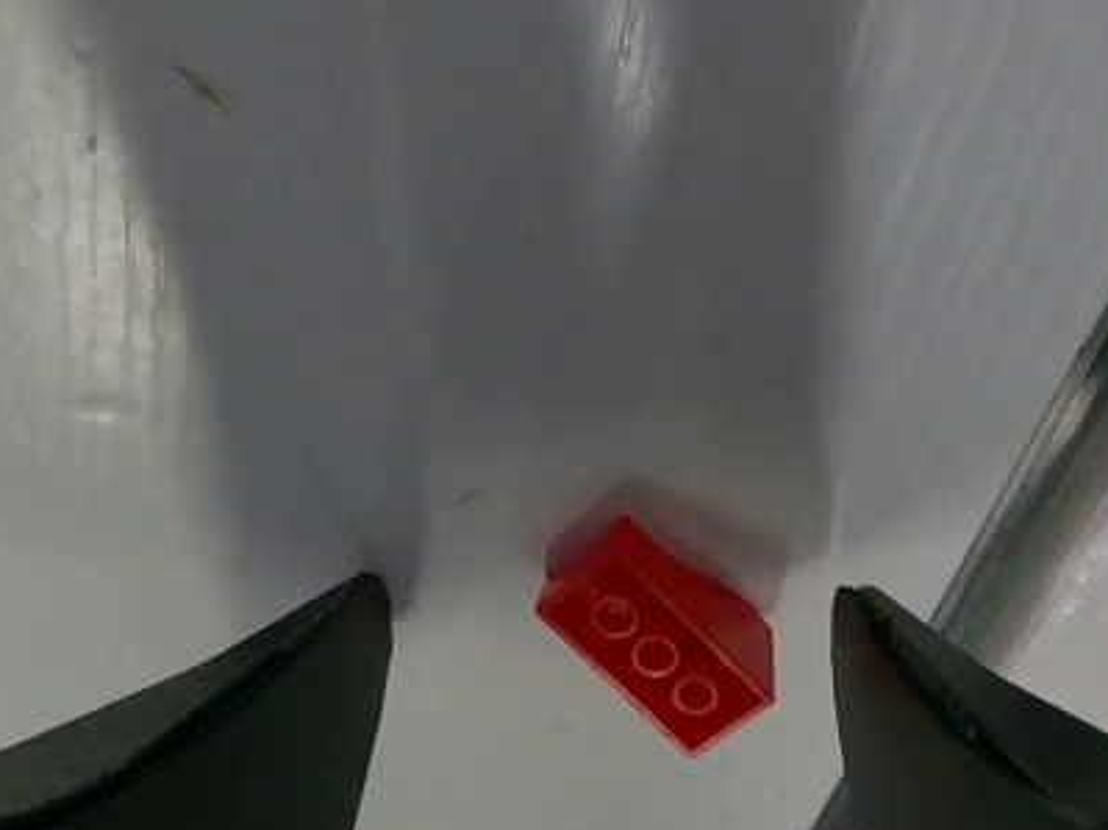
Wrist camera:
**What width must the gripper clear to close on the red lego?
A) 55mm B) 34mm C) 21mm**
C

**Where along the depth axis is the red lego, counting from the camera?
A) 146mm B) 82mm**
A

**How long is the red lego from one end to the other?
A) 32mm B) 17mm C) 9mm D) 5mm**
A

